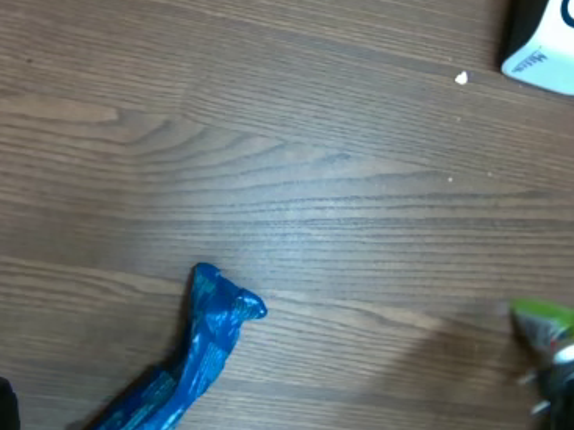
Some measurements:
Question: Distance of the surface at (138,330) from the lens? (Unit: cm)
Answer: 38.0 cm

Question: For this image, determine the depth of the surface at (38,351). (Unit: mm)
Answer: 366 mm

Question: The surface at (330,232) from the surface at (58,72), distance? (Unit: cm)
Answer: 24.2 cm

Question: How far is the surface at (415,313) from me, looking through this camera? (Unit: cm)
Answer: 42.3 cm

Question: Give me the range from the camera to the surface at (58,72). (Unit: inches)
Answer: 14.9 in

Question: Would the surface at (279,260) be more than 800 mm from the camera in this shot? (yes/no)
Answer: No

